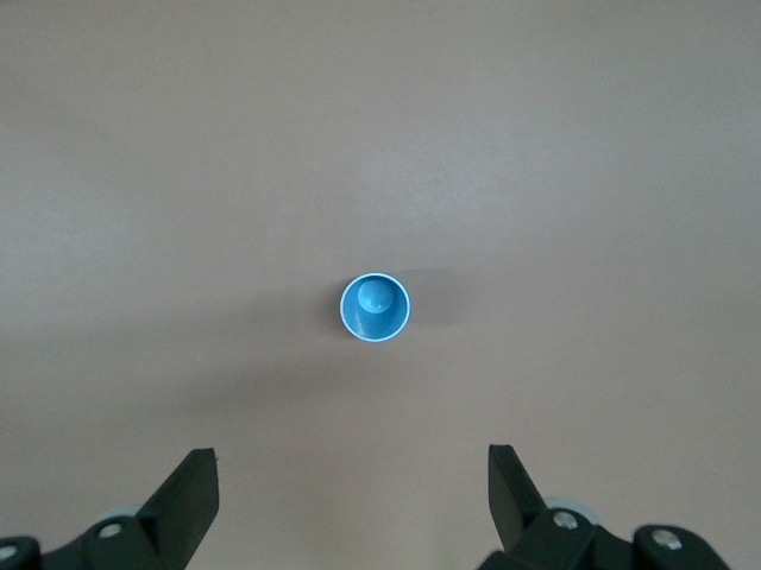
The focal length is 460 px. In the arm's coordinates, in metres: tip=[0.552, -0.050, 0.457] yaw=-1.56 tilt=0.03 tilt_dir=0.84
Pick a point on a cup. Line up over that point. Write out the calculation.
Cup: at (373, 302)
Going straight down, the gripper lands at: (379, 299)
Offset right in the picture ≈ -0.007 m
Offset up in the picture ≈ -0.004 m
Picture right, in the arm's axes = (cos(yaw), sin(yaw)) = (cos(-1.56), sin(-1.56)) = (0.011, -1.000)
Picture up, in the arm's axes = (-sin(yaw), cos(yaw)) = (1.000, 0.011)
Move = offset right × picture right + offset up × picture up = -0.007 × (0.011, -1.000) + (-0.004) × (1.000, 0.011) = (-0.004, 0.007) m
Target = tip + move = (0.552, -0.050) + (-0.004, 0.007) = (0.548, -0.043) m
Distance to move = √((-0.004)² + 0.007²) = 0.008 m
Lined up before moving (within 0.02 m)? 0.008 < 0.02, so yes
